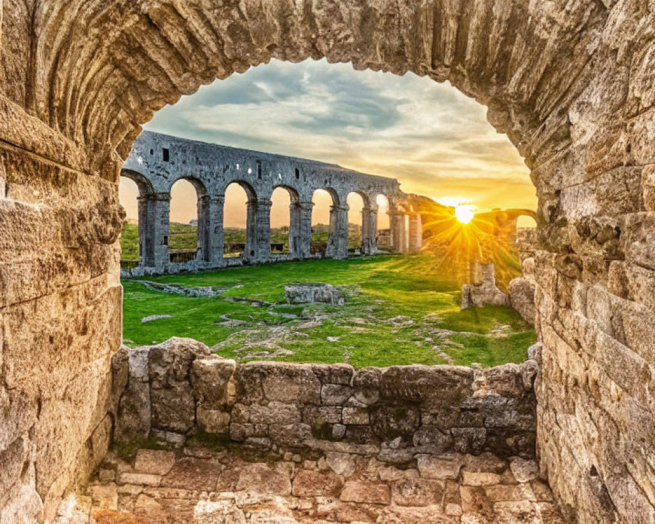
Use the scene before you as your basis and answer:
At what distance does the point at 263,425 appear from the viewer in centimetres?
354

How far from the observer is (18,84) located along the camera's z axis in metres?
2.19

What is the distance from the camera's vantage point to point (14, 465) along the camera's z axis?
2.06 meters

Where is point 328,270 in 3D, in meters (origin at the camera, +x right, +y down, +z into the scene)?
(0.04, 0.37, 19.58)

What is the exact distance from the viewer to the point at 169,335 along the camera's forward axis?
22.5ft

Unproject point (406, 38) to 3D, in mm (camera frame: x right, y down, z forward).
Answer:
(497, -1409, 2766)

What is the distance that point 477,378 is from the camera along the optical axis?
356cm

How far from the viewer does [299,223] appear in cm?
2525

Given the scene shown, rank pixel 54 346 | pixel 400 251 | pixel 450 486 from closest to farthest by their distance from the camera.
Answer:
pixel 54 346
pixel 450 486
pixel 400 251

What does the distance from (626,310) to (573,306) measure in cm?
71

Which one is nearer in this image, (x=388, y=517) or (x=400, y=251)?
(x=388, y=517)

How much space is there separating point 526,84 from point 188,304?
29.2 ft

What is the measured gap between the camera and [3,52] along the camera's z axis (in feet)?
6.76

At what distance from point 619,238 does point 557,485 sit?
1.75 m

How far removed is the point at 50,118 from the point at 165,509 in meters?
2.49

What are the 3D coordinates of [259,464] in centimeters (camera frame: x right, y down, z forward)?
(-53, 156, 337)

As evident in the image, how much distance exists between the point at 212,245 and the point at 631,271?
782 inches

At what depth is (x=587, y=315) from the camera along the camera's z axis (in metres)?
2.41

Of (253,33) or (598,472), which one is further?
(253,33)

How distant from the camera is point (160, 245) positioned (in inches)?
731

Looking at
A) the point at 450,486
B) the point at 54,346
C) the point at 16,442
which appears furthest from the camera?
the point at 450,486

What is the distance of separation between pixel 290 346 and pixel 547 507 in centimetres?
382
